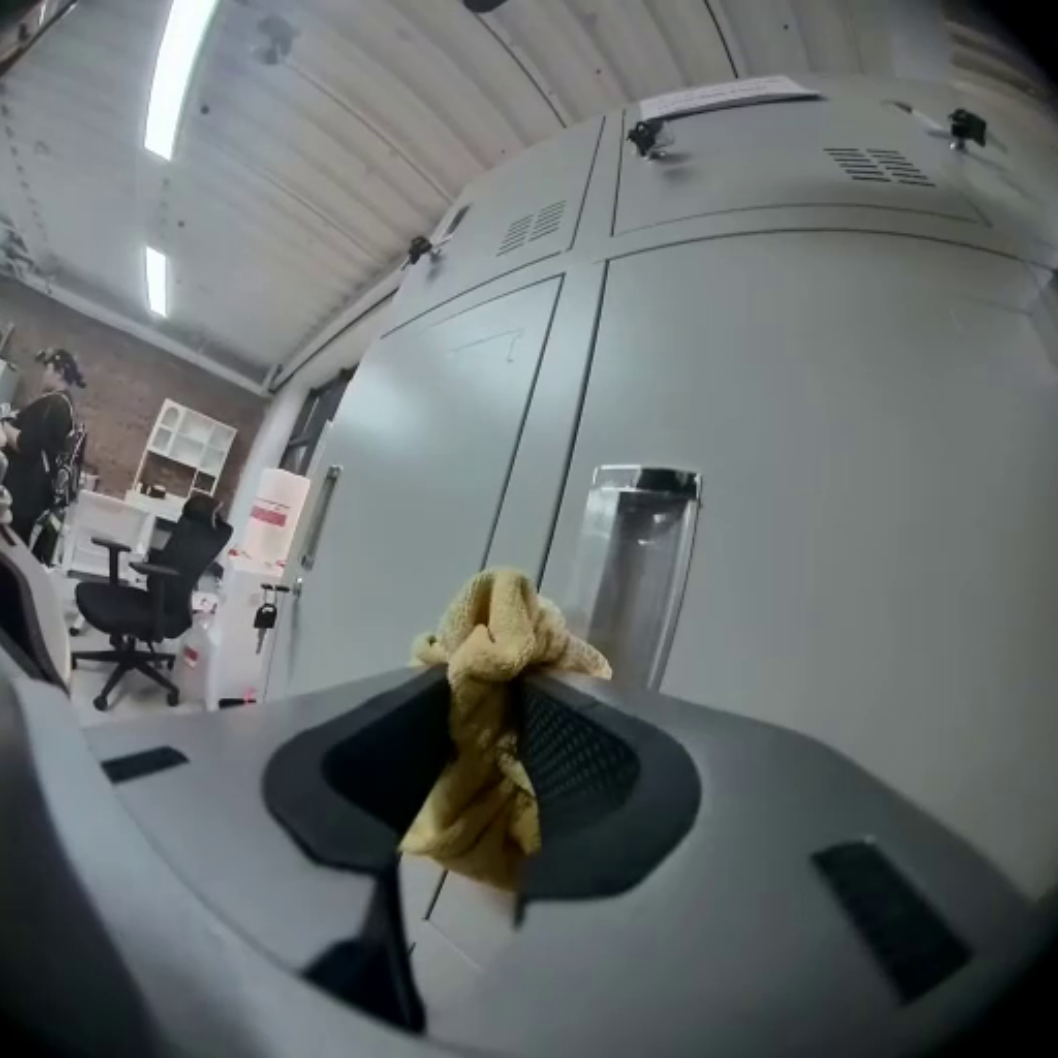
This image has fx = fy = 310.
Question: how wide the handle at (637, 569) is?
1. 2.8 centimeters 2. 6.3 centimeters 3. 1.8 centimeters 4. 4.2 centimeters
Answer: 4. 4.2 centimeters

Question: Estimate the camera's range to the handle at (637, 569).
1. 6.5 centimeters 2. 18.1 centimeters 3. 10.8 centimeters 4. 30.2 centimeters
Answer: 3. 10.8 centimeters

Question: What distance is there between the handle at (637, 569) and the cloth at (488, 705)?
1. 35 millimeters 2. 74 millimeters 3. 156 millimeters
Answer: 2. 74 millimeters

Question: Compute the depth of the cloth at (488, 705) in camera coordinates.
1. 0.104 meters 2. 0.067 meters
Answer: 1. 0.104 meters

